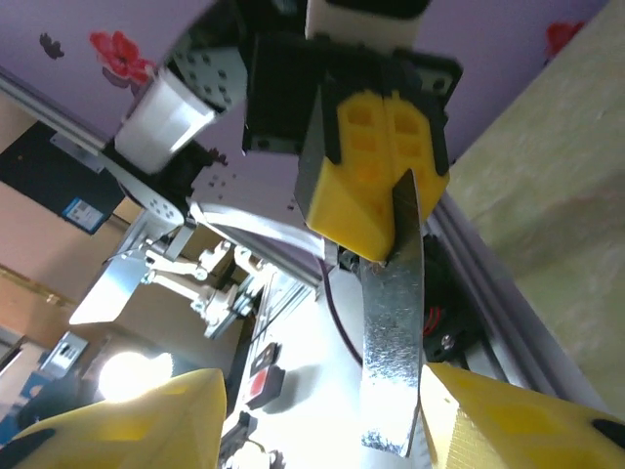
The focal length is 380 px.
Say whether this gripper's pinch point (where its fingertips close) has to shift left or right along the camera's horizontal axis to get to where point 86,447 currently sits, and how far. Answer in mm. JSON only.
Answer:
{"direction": "left", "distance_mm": 38}

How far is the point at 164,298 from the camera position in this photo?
3427mm

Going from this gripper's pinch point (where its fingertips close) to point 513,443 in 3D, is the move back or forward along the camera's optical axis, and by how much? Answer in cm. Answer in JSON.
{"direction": "back", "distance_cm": 3.5}

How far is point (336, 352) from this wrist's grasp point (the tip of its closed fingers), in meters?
0.54

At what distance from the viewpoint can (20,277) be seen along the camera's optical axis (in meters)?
3.15

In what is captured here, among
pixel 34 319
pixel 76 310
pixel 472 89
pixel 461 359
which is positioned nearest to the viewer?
pixel 461 359

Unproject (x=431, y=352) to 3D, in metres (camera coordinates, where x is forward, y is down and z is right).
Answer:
(0.410, 0.126, 0.125)

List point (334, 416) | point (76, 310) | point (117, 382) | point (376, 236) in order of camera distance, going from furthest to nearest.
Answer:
point (117, 382)
point (76, 310)
point (334, 416)
point (376, 236)

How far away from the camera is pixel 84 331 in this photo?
3.17m

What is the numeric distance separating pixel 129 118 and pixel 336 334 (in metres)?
0.45

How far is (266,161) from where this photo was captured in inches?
28.88

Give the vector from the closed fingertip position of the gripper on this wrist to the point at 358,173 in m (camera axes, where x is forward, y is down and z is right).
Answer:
(0.043, -0.058, 0.014)

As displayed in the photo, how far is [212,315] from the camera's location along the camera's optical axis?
1350mm

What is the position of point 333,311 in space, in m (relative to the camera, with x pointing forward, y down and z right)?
(0.398, 0.079, 0.019)

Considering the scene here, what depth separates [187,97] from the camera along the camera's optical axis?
30.6 cm

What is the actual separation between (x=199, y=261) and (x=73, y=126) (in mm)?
656

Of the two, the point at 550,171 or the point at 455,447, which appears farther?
the point at 550,171

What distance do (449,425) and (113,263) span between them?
3.059 ft

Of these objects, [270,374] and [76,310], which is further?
[76,310]

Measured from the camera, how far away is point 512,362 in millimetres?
332

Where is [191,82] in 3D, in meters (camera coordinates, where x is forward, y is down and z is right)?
(0.284, -0.115, -0.093)

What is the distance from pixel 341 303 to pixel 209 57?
0.52m

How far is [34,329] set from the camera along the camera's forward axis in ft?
10.29

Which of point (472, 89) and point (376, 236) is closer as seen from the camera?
point (376, 236)

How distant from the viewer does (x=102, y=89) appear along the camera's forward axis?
26.62 inches

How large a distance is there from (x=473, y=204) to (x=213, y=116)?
36.6cm

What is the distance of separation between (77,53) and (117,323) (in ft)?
10.20
